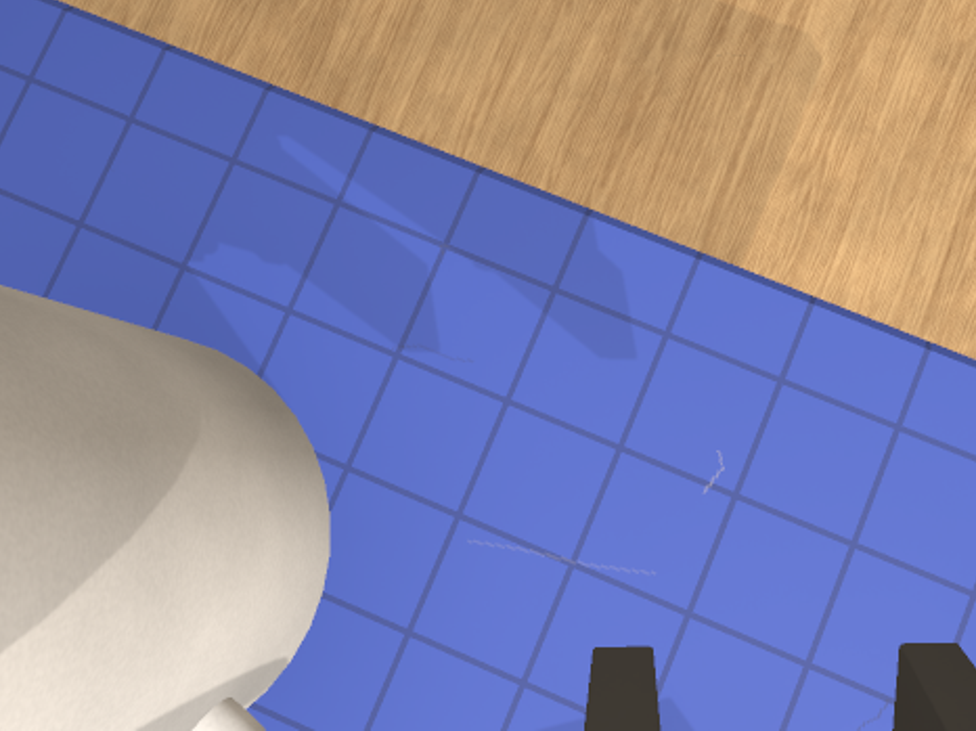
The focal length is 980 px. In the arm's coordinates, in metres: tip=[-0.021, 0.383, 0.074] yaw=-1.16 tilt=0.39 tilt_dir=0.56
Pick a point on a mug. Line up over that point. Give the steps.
Mug: pixel (120, 524)
Spot straight below the gripper: (734, 617)
Offset right in the image ≈ -0.076 m
Offset up in the image ≈ 0.021 m
Image right, in the arm's axes = (cos(yaw), sin(yaw)) = (cos(-1.16), sin(-1.16)) = (0.399, -0.917)
Image up, in the arm's axes = (-sin(yaw), cos(yaw)) = (0.917, 0.399)
Move = offset right × image right + offset up × image up = -0.076 × (0.399, -0.917) + 0.021 × (0.917, 0.399) = (-0.011, 0.078) m
Target = tip + move = (-0.021, 0.383) + (-0.011, 0.078) = (-0.032, 0.461) m
Distance to move = √((-0.011)² + 0.078²) = 0.079 m
Lined up to begin with (within 0.02 m)? 0.079 ≥ 0.02, so no
